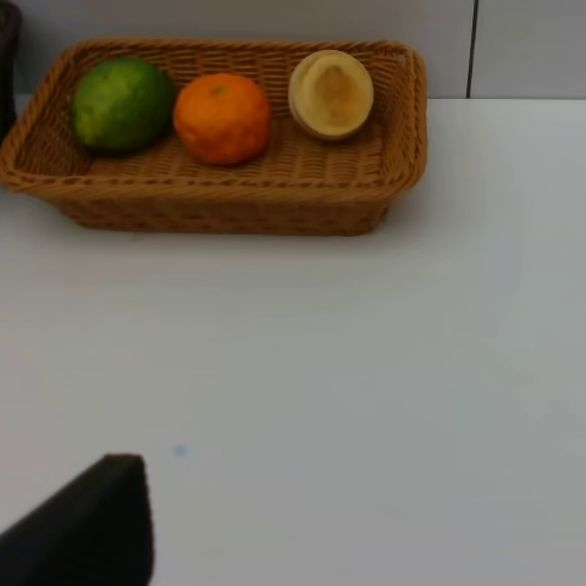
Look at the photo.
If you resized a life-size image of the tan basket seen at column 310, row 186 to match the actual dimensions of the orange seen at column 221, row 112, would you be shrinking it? yes
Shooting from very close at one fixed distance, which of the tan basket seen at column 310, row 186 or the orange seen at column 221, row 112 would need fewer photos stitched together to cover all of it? the orange
